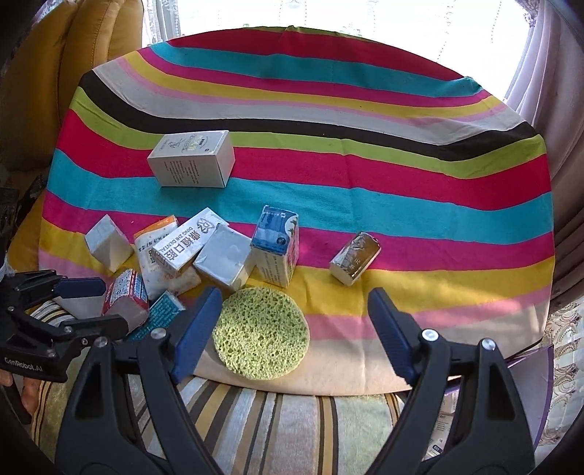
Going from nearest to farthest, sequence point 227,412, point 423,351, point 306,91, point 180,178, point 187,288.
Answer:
point 423,351 < point 227,412 < point 187,288 < point 180,178 < point 306,91

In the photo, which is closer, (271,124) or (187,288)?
(187,288)

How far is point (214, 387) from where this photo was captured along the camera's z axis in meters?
0.143

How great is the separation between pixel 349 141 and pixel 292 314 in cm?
27.2

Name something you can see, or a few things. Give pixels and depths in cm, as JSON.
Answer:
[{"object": "green sponge", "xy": [261, 333], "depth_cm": 16.3}]

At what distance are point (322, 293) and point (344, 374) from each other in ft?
0.255

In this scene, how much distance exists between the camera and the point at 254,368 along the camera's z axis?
145 mm

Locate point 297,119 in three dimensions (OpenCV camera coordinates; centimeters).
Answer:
(0.4, -18.6, 35.8)

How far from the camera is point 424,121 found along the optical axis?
382 millimetres

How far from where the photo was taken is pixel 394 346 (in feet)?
0.249

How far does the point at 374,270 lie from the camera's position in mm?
209

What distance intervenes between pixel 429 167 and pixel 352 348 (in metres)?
0.301

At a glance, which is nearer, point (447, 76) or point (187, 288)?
point (187, 288)

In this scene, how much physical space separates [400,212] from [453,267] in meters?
0.097

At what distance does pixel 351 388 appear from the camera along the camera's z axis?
14.9 centimetres

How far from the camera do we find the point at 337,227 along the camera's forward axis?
0.237 m

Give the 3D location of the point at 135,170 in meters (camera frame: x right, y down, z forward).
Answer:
(-0.249, -0.089, 0.276)

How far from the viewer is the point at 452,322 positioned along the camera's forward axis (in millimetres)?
181
